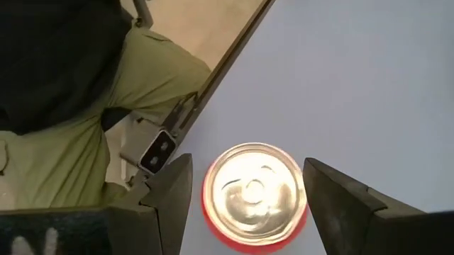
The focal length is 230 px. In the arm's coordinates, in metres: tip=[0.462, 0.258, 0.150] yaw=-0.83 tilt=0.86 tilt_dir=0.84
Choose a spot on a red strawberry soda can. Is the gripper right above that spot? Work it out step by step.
Red strawberry soda can: at (255, 195)
Going straight down, the gripper lands at: (252, 178)
Error right in the image ≈ 0.001 m
Error up in the image ≈ -0.009 m
Image right, in the arm's axes = (cos(yaw), sin(yaw)) = (cos(-0.83), sin(-0.83)) = (0.675, -0.738)
Image up, in the arm's axes = (-sin(yaw), cos(yaw)) = (0.738, 0.675)
Move = error right · image right + error up · image up = 0.001 · (0.675, -0.738) + (-0.009) · (0.738, 0.675) = (-0.006, -0.007) m
New position = tip + move = (0.462, 0.258) + (-0.006, -0.007) = (0.456, 0.251) m
Length of the move = √((-0.006)² + (-0.007)²) = 0.009 m
Lined up (within 0.02 m)? 0.009 < 0.02, so yes
